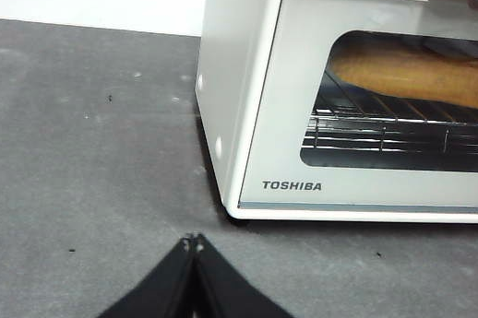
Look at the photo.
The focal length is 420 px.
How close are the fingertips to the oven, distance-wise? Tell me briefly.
Approximately 6.1 inches.
